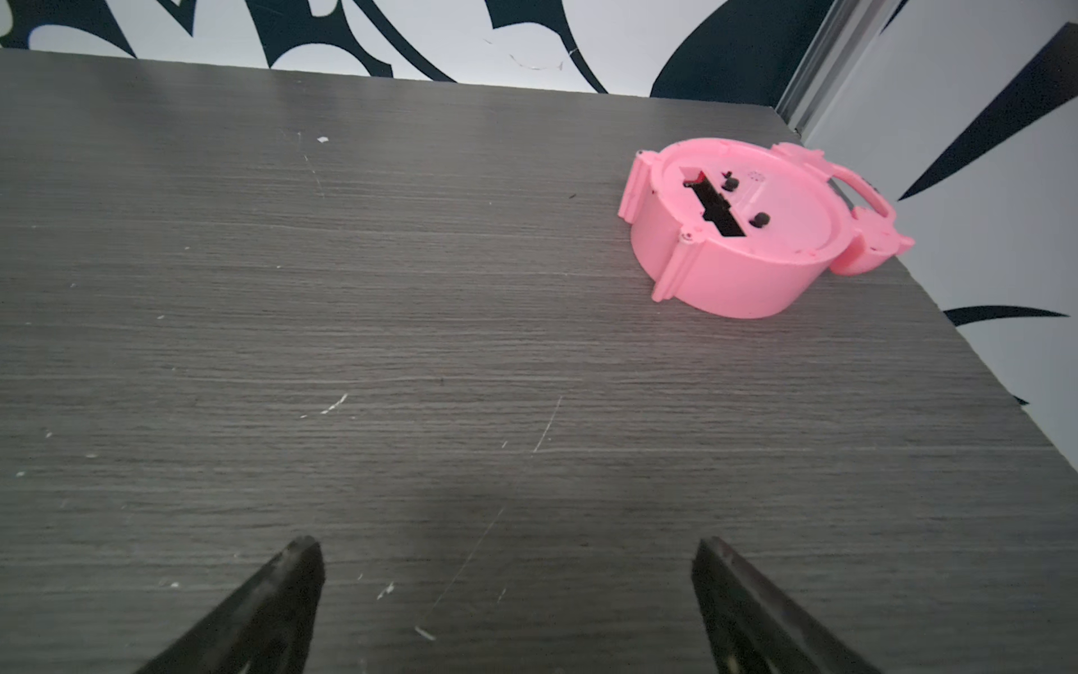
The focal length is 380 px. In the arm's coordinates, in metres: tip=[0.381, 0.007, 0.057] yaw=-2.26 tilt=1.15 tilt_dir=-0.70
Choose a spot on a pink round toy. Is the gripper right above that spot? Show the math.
Pink round toy: at (739, 218)
Spot straight below the gripper: (536, 587)
Gap right in the picture: about 0.103 m
Gap up in the picture: about 0.150 m
Picture right, in the arm's axes = (cos(yaw), sin(yaw)) = (cos(-2.26), sin(-2.26)) = (-0.636, -0.772)
Picture up, in the arm's axes = (-sin(yaw), cos(yaw)) = (0.772, -0.636)
Move = gap right * picture right + gap up * picture up = 0.103 * (-0.636, -0.772) + 0.150 * (0.772, -0.636) = (0.050, -0.175) m
New position = tip + move = (0.381, 0.007) + (0.050, -0.175) = (0.431, -0.168) m
Length of the move = sqrt(0.050^2 + (-0.175)^2) = 0.182 m
Lined up (within 0.02 m)? 0.182 >= 0.02, so no
